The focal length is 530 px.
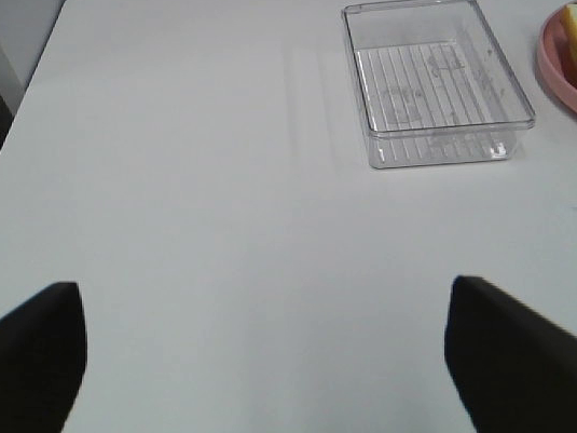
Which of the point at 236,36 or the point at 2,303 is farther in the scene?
the point at 236,36

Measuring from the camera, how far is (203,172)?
474 millimetres

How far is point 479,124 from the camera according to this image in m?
0.433

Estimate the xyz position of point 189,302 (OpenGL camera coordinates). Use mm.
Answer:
(-74, -64, -397)

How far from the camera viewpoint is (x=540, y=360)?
0.294ft

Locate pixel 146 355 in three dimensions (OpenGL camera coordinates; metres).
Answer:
(-0.099, -0.096, -0.375)

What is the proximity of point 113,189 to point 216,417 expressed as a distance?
218 mm

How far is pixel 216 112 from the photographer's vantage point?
519 mm

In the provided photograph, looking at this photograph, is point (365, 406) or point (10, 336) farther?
point (365, 406)

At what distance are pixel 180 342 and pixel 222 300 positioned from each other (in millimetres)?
42

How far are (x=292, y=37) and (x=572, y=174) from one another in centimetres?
31.3

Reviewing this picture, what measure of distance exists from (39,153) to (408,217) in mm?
342

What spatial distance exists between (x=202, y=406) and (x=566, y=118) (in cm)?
40.2

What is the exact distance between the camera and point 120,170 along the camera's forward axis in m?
0.478

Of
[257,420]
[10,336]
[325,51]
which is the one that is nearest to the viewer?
[10,336]

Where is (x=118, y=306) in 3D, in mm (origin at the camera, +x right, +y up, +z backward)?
(-127, -66, -398)

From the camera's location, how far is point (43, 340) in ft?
0.326

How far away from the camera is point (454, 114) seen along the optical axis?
1.656 ft

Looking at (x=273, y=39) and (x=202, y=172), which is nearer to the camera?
(x=202, y=172)

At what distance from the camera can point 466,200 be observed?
447mm

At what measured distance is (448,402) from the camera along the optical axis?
13.87 inches

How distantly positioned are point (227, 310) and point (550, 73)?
1.214ft

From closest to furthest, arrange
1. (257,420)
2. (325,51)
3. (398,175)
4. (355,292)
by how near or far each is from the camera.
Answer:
(257,420) < (355,292) < (398,175) < (325,51)
